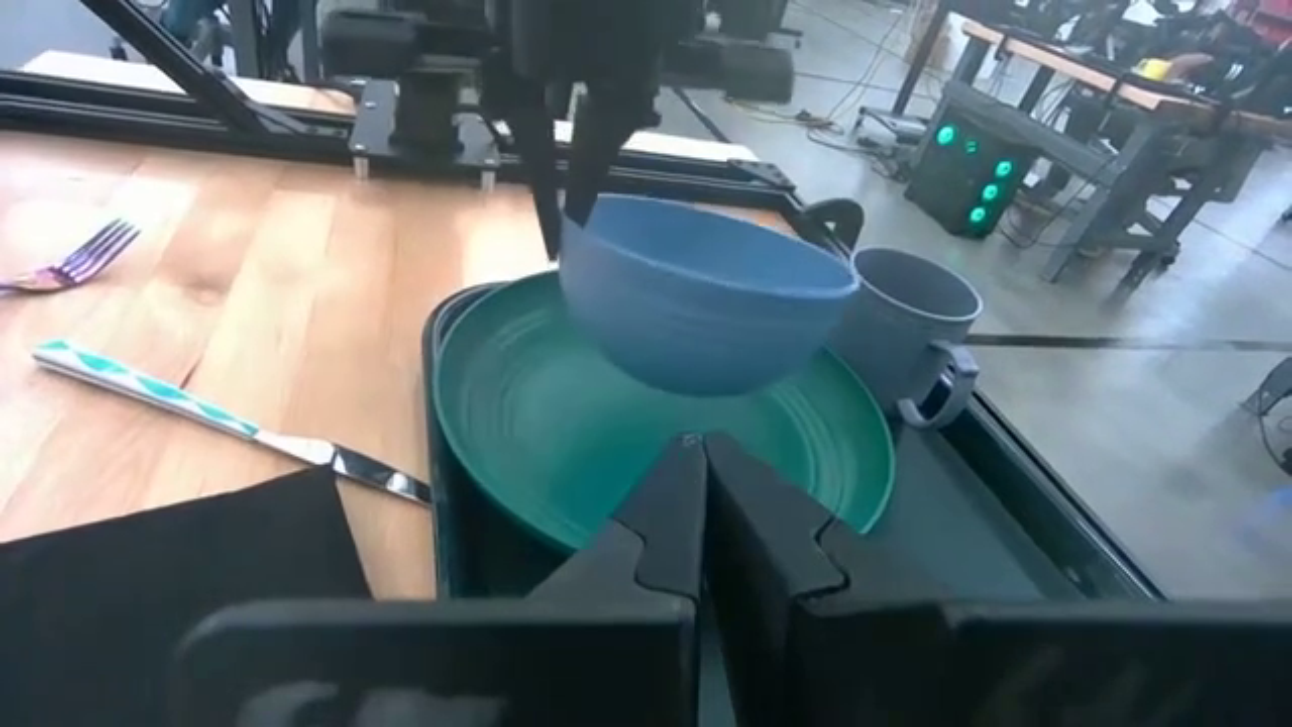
### Of the two upright gridlines in a rule-of-thirds overlay, which one, left or right, is more distant from the mug?
Left.

### Is more or less of the mug found on the photo's right half than on its left half?
More.

